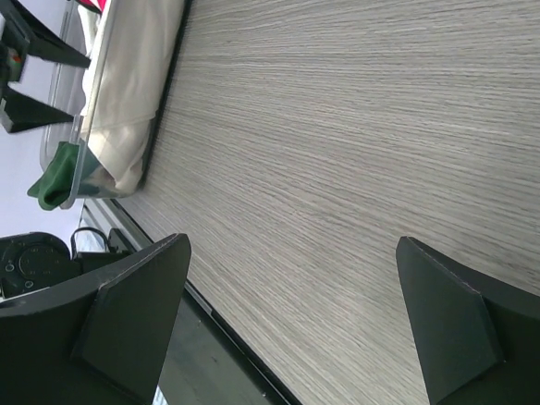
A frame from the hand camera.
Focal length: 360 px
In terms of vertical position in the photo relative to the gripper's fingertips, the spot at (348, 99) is further up.
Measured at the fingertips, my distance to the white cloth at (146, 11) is 38.7 centimetres.
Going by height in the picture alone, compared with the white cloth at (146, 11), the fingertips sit lower.
